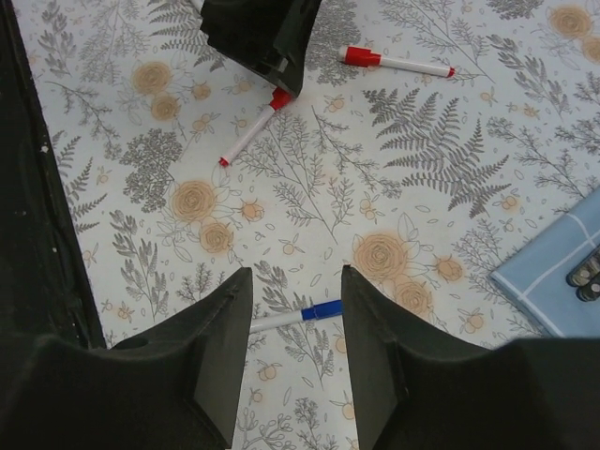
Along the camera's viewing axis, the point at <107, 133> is 36 cm out.
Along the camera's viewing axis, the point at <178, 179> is 34 cm out.
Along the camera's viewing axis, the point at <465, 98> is 35 cm out.
